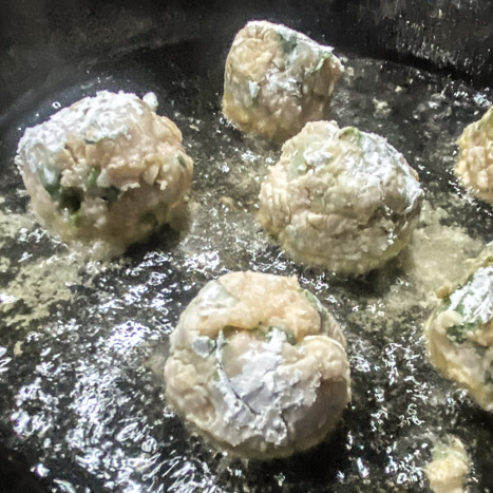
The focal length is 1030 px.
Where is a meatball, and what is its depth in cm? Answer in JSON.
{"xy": [258, 366], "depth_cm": 21.8}
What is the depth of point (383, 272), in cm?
26.6
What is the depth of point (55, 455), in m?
0.227
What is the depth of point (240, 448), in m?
0.223
